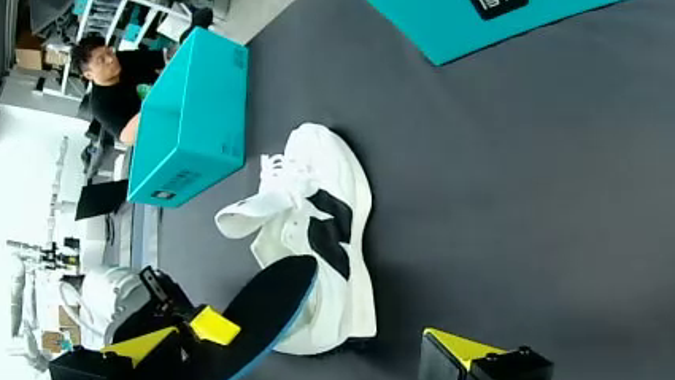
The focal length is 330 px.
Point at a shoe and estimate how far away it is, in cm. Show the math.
Location: (343, 204)
Edge pixels: (268, 154), (361, 341)
Apparent size = sqrt((361 - 268)^2 + (341 - 154)^2) = 209 px
True size ≈ 25.3 cm
Depth = focal length * true size / apparent size = 330 * 25.3 / 209 = 39.9 cm
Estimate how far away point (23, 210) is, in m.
3.27
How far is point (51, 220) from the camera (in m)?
3.22
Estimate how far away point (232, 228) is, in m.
0.34
